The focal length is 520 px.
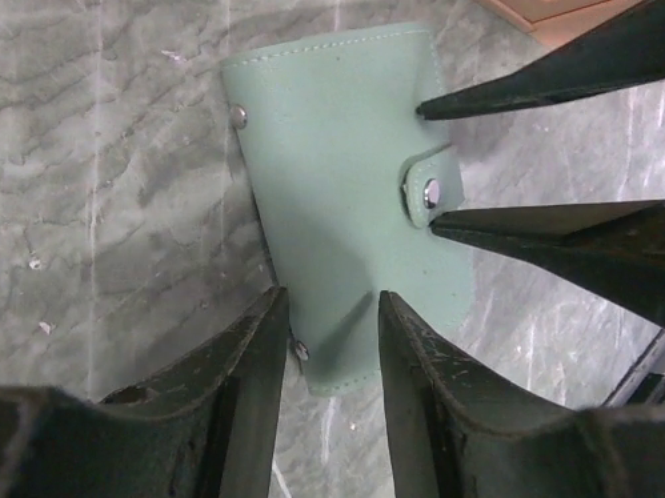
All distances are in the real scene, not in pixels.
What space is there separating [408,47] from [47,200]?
11.2 cm

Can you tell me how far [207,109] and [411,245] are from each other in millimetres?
75

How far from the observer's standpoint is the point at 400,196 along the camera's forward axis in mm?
164

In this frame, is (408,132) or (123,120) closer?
(123,120)

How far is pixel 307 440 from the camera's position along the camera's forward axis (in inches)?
6.96

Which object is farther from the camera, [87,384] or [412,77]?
[412,77]

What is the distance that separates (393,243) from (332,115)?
4.4 cm

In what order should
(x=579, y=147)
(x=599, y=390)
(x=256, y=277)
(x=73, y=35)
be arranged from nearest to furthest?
(x=73, y=35) < (x=256, y=277) < (x=579, y=147) < (x=599, y=390)

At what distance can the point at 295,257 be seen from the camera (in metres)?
0.153

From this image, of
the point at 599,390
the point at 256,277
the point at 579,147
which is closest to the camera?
the point at 256,277

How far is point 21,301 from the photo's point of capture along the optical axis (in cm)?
12.2

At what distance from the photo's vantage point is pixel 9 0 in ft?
0.378

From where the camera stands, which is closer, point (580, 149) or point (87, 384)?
point (87, 384)

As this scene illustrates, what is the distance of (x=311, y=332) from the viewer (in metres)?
0.158

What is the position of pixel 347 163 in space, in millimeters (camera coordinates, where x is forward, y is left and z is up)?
(151, -4, 25)

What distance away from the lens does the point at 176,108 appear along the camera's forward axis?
14.1cm

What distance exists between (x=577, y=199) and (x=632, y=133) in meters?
0.077

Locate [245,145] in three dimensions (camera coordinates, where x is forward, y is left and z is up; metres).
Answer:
(0.146, 0.024, 0.029)

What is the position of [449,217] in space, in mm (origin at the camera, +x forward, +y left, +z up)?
(170, -38, 10)

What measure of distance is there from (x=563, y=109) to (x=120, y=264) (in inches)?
8.94

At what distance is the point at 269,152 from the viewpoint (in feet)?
0.473

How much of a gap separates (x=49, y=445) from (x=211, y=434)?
0.042 m

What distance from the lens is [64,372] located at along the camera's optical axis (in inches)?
5.07
